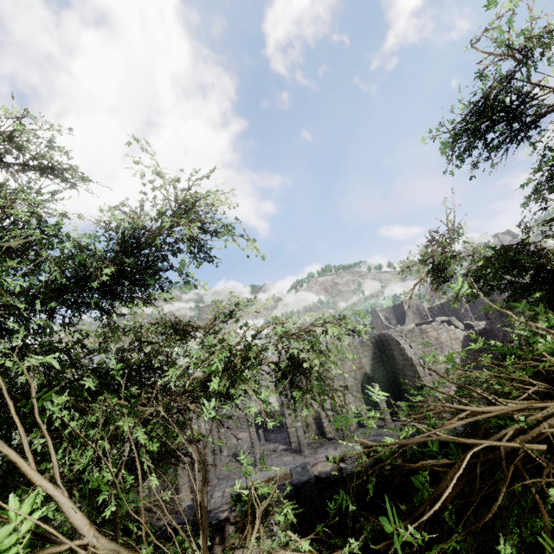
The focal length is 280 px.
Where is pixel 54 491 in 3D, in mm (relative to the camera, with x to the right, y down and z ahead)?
(-806, 778, 1006)

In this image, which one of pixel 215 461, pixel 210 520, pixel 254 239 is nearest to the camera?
pixel 254 239

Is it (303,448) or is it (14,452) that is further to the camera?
(303,448)

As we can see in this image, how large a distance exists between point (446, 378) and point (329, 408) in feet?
85.4

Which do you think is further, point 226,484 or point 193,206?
point 226,484

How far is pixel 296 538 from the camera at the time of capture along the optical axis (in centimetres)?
134

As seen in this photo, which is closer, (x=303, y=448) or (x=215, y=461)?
(x=303, y=448)

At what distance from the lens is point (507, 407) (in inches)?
39.6

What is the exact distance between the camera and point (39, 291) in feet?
11.6

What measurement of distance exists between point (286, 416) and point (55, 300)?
77.8 ft

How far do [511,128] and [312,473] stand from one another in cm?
688

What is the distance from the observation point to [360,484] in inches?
231

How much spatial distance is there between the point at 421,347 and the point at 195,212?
91.4 feet

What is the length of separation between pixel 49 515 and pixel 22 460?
7.28 ft

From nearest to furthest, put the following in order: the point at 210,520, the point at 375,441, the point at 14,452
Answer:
the point at 14,452, the point at 210,520, the point at 375,441

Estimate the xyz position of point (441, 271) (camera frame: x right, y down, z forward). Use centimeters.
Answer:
(368, -13, 619)

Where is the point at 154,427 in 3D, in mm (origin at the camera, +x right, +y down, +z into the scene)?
(-1564, 1918, 3537)

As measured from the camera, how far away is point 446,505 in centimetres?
104

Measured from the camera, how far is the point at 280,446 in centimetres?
2436

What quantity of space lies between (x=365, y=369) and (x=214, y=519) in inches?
884

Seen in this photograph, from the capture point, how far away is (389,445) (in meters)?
1.13

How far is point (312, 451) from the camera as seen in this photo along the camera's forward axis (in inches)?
834

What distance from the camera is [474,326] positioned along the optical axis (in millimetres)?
26938
